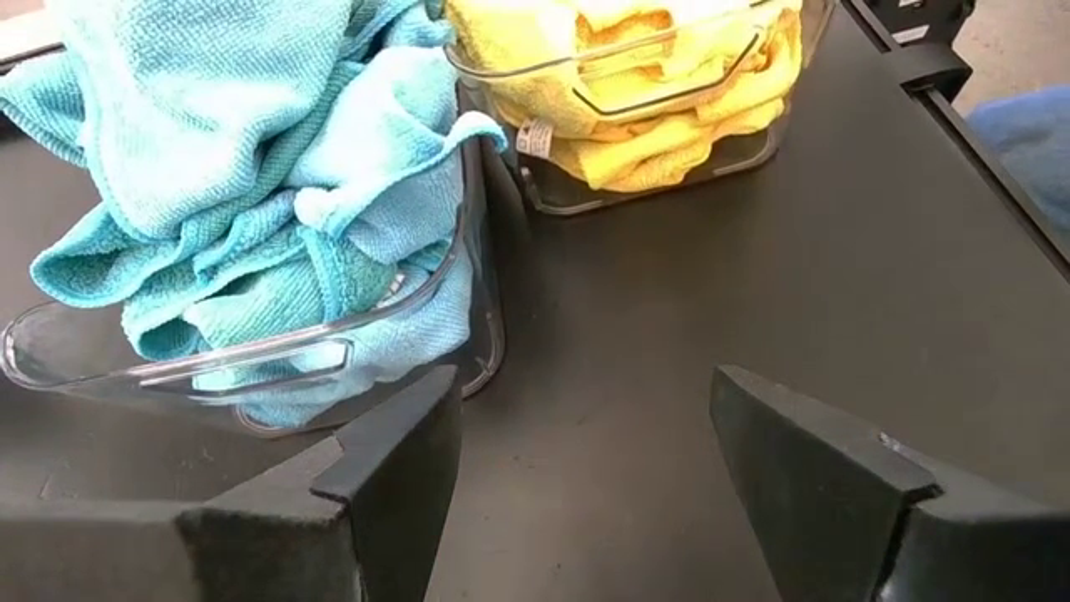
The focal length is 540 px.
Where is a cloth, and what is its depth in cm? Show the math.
Position in the image: (632, 151)
Endpoints: (490, 96), (784, 96)
Apparent size = 784 - 490 = 294 px
True size ≈ 13.6 cm
Depth = focal length * true size / apparent size = 540 * 13.6 / 294 = 25.0 cm
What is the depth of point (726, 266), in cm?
27.1
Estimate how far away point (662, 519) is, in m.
0.220
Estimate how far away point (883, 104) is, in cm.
30.0
